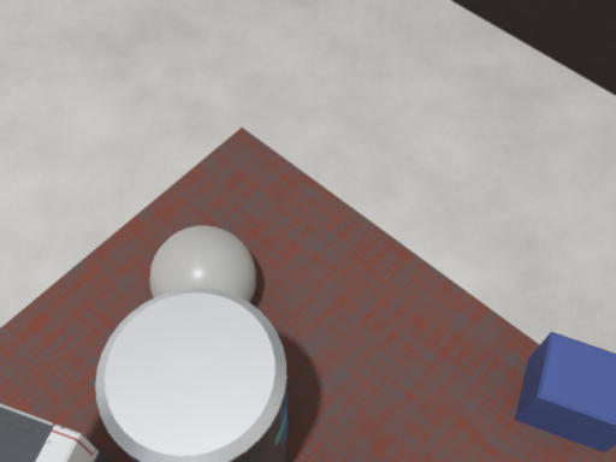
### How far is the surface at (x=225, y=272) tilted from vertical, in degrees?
54 degrees

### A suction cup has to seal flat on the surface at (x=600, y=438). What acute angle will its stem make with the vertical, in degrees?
90 degrees

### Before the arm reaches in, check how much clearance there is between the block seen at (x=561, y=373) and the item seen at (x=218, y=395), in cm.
11.5 centimetres

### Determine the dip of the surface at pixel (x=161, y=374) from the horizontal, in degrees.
0 degrees

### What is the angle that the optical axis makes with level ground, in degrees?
59 degrees

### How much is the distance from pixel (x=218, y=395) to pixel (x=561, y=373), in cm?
17.5 centimetres

